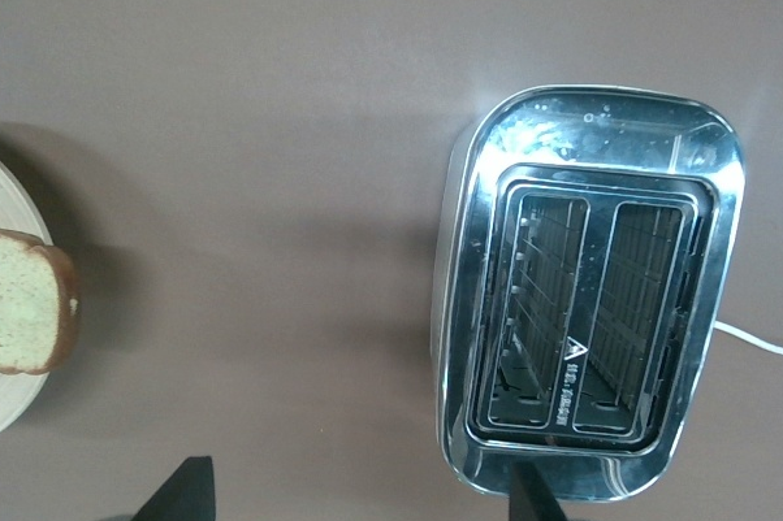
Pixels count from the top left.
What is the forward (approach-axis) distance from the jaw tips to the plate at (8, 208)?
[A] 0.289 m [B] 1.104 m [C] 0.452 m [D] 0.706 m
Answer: A
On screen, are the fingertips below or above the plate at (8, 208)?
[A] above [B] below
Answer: B
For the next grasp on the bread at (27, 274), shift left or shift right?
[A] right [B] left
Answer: B
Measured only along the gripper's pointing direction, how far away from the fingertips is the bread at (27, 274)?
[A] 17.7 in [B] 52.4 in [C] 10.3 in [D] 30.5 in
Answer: C
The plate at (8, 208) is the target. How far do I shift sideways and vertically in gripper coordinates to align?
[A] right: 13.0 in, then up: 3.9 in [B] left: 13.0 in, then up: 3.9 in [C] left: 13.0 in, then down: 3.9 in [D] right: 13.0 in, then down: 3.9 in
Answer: B
